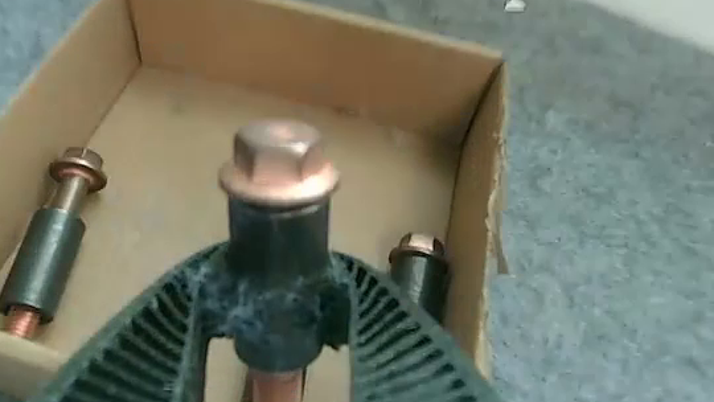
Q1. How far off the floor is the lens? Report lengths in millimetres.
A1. The camera is 196mm above the floor.

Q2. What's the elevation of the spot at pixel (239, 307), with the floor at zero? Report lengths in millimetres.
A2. The spot at pixel (239, 307) is 102mm above the floor.

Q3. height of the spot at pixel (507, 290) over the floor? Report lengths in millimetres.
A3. The spot at pixel (507, 290) is 0mm above the floor.

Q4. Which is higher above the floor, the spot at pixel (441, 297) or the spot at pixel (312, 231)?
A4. The one that's higher is the spot at pixel (312, 231).

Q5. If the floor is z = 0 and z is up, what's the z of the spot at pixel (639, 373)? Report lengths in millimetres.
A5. The spot at pixel (639, 373) is 0mm above the floor.

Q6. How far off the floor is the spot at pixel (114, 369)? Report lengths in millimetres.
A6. The spot at pixel (114, 369) is 110mm above the floor.

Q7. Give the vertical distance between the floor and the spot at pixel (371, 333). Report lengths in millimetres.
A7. The spot at pixel (371, 333) is 103mm above the floor.

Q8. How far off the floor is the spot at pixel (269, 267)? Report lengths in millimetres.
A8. The spot at pixel (269, 267) is 108mm above the floor.

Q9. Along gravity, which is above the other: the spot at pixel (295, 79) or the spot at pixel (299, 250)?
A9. Of the spot at pixel (295, 79) and the spot at pixel (299, 250), the spot at pixel (299, 250) is higher.

